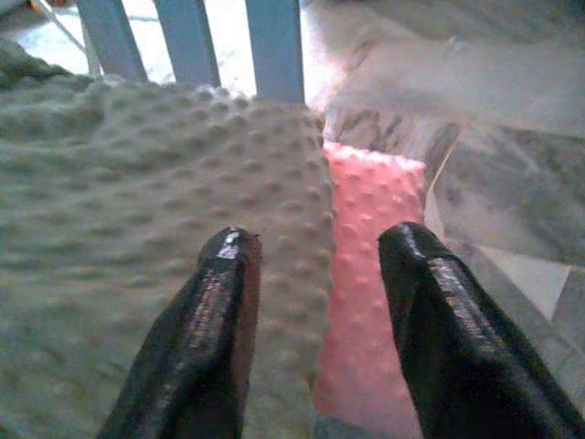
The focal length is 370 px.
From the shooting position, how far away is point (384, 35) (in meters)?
0.98

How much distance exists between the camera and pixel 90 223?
0.20 metres

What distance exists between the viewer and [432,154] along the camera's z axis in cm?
76.2

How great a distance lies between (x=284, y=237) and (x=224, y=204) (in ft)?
0.13

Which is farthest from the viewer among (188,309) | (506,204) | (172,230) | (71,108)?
(506,204)

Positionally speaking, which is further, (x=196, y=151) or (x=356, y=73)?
(x=356, y=73)

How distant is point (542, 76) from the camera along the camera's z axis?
829mm

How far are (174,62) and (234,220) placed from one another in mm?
225

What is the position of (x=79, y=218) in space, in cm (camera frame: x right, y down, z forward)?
(-11.8, 0.1, 20.4)

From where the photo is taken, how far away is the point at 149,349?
0.198 ft

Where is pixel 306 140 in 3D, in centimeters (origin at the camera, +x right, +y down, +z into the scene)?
(0.9, -4.8, 23.4)

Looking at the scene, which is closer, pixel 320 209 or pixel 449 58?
pixel 320 209

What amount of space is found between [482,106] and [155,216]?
0.82 m

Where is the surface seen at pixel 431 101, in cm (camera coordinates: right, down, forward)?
(31.5, -26.0, 83.4)

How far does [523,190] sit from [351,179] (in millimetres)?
545

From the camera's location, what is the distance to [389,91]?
0.87 metres

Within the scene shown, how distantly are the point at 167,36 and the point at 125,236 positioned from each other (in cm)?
22.3

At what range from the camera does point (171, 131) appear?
0.24 m

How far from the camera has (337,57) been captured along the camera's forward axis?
95.9 centimetres

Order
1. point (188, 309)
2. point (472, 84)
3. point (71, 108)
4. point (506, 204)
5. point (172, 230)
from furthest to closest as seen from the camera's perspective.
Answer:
point (472, 84), point (506, 204), point (71, 108), point (172, 230), point (188, 309)

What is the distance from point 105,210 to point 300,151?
117mm

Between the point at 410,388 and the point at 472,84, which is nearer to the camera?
the point at 410,388

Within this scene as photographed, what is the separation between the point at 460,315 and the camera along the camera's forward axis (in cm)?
6.3
